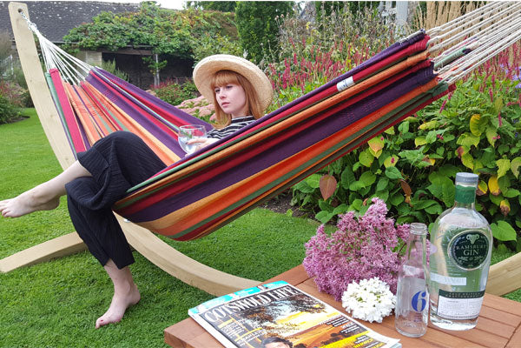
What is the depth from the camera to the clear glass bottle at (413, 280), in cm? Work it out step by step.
Edge pixels: (416, 222), (410, 337)
True span across the line of sight ≈ 26.9 cm
Apparent span = sqrt((416 - 410)^2 + (337 - 222)^2) = 115 px
Focal length ≈ 430 px
Depth = focal length * true span / apparent span = 430 * 26.9 / 115 = 100.6 cm
